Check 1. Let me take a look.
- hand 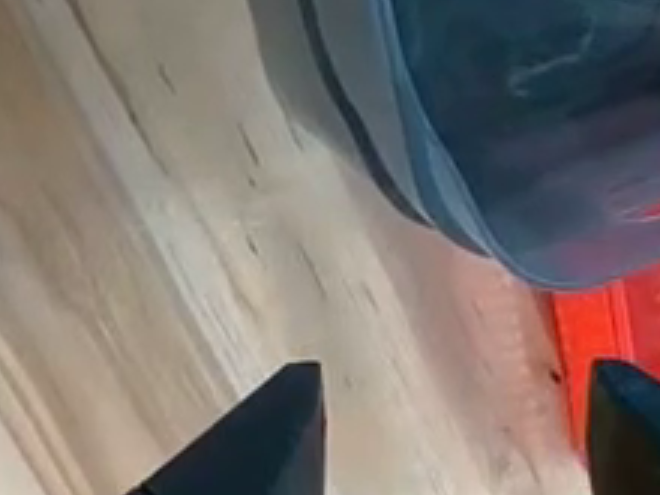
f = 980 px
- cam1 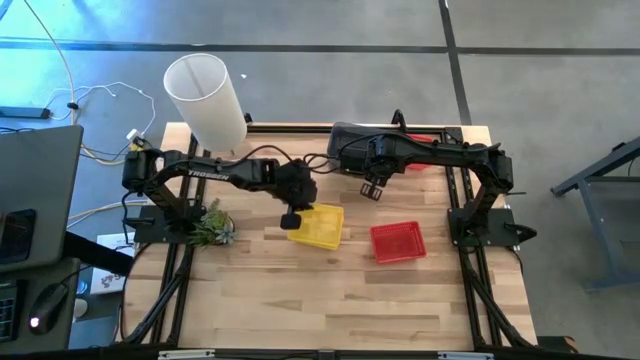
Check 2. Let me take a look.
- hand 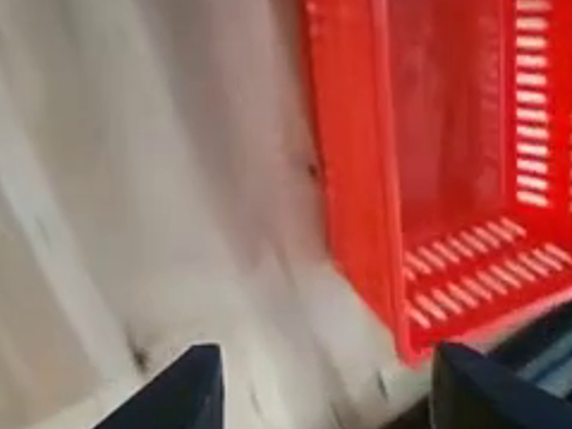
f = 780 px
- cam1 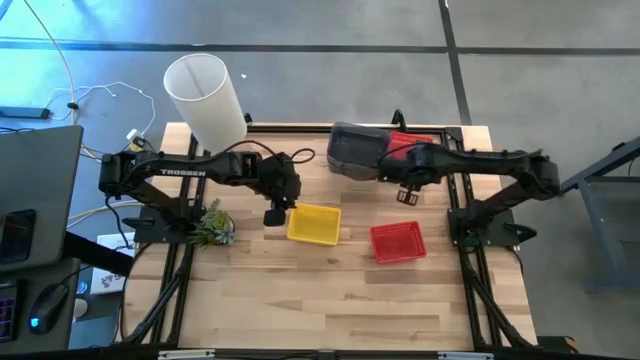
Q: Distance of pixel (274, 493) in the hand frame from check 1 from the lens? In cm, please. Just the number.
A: 7.3
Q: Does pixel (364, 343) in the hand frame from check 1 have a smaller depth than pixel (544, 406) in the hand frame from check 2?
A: no
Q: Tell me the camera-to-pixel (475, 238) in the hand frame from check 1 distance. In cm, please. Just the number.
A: 17.9
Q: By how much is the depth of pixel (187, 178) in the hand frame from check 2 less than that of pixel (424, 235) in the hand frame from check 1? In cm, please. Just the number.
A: 5.4
